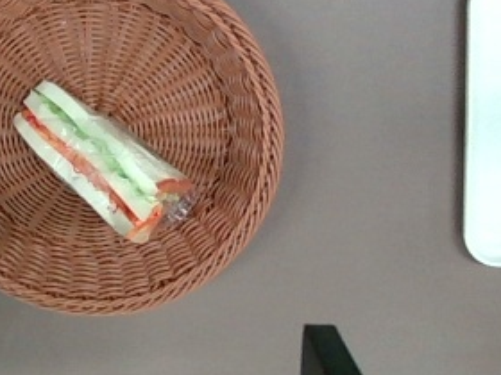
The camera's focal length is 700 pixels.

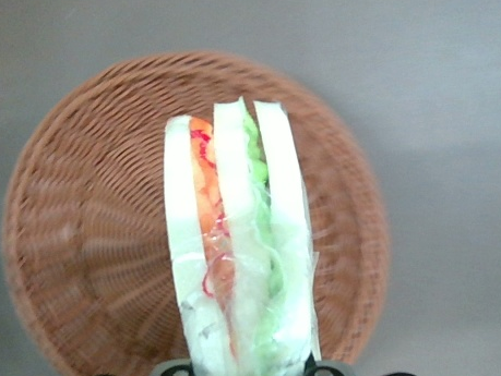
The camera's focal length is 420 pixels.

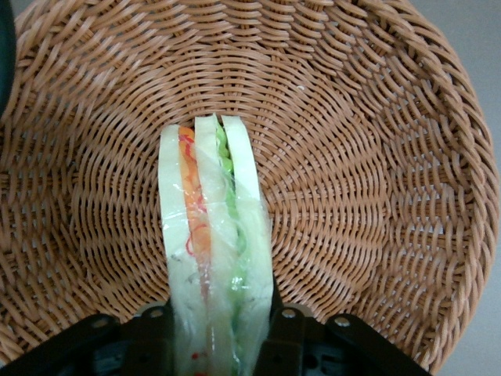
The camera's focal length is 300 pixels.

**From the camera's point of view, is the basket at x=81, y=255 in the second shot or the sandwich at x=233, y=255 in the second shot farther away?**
basket

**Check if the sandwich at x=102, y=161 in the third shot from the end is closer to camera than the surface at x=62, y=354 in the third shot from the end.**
yes

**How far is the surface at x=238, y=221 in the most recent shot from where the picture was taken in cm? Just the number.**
14.3

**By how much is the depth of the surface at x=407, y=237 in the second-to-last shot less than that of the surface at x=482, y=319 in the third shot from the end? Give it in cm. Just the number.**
34.1

